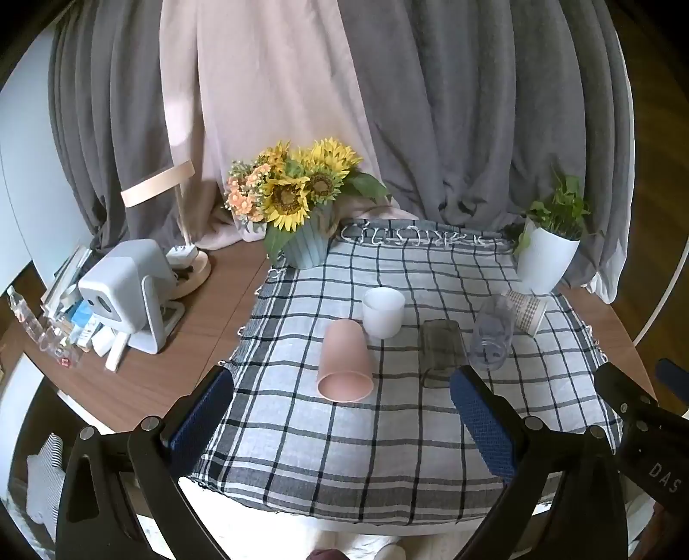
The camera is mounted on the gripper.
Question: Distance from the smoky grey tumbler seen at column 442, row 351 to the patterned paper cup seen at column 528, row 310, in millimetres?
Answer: approx. 178 millimetres

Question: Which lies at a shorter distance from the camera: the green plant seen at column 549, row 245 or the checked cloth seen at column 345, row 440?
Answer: the checked cloth

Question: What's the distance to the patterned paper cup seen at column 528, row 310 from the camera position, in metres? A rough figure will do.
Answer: approx. 0.38 metres

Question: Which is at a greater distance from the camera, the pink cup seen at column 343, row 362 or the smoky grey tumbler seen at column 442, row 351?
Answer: the smoky grey tumbler

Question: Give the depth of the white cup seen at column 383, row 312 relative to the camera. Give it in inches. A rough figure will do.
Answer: approx. 15 inches

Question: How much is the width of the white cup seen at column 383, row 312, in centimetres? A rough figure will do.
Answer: approx. 6 centimetres

